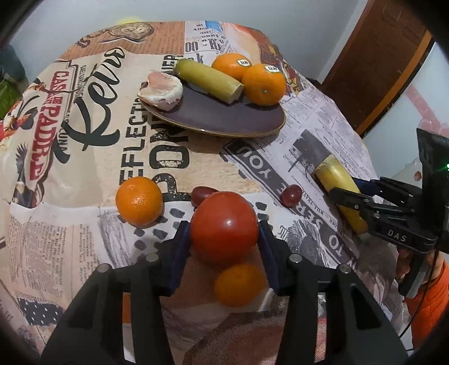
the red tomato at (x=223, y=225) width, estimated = 43 millimeters.
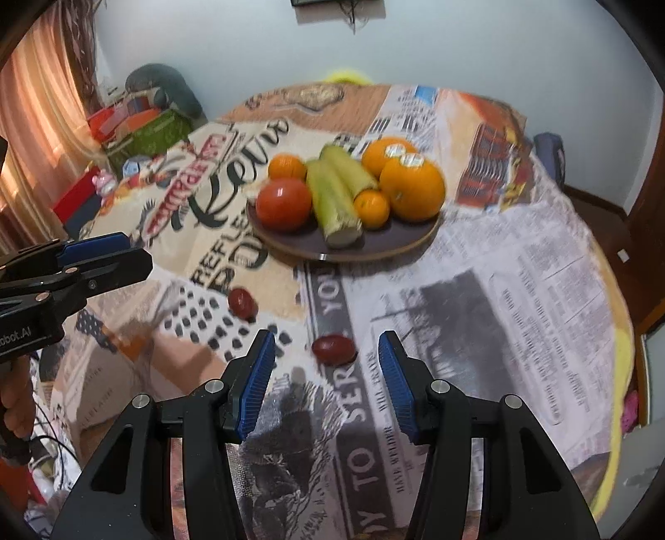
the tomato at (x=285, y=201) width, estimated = 48 millimeters.
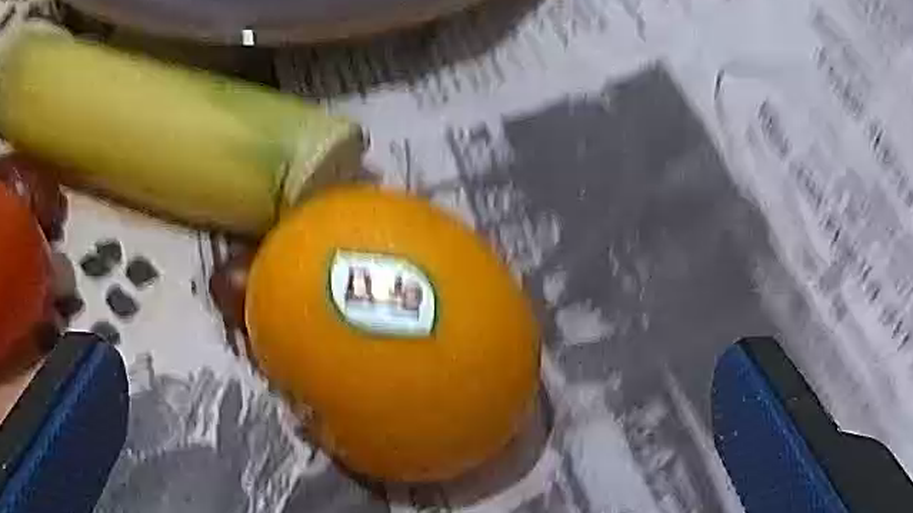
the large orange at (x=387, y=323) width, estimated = 46 millimeters.
